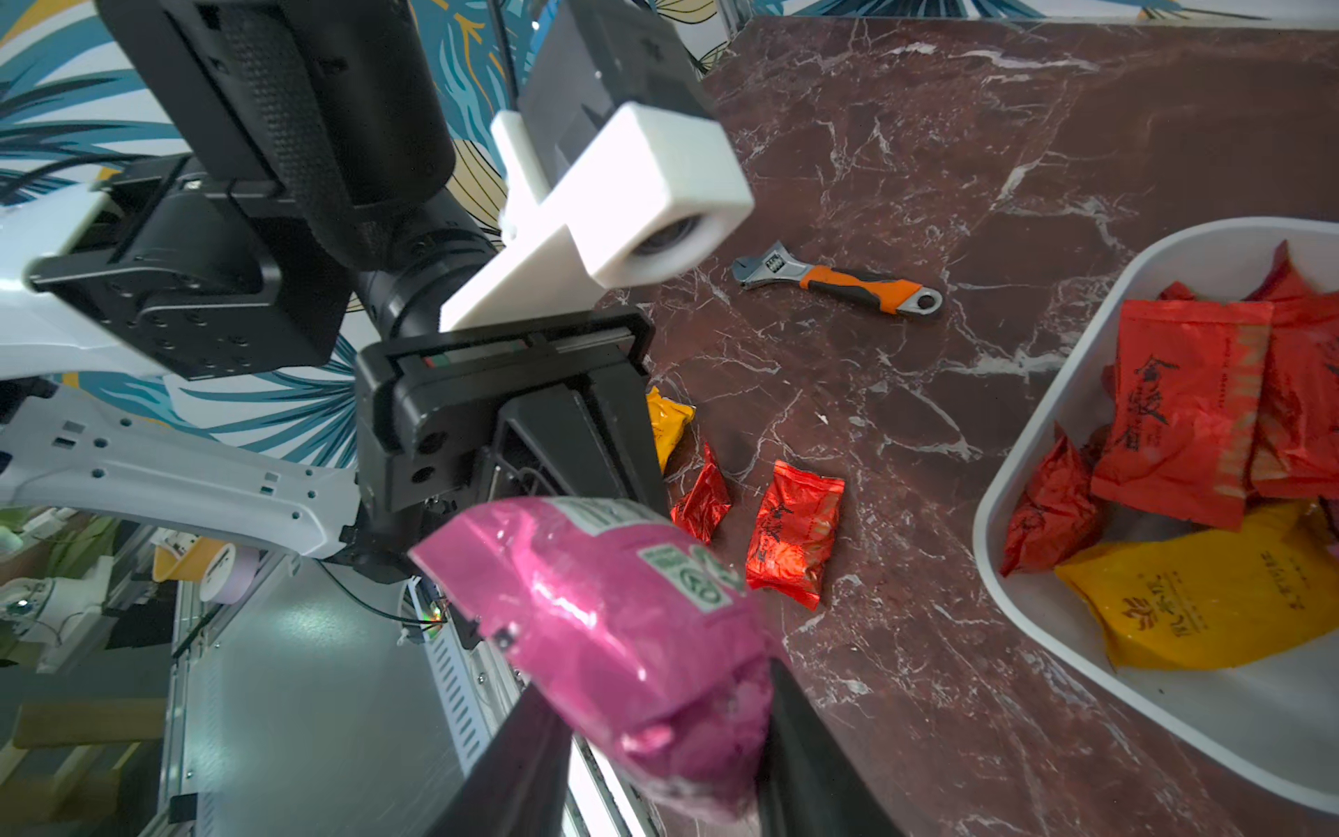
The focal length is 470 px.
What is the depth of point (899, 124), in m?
0.48
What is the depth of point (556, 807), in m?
0.08
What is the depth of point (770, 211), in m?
0.52
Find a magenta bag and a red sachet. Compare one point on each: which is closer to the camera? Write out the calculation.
Magenta bag: at (611, 605), depth: about 7.1 cm
Red sachet: at (797, 515), depth: about 35.7 cm
Depths: 7.1 < 35.7
Closer: magenta bag
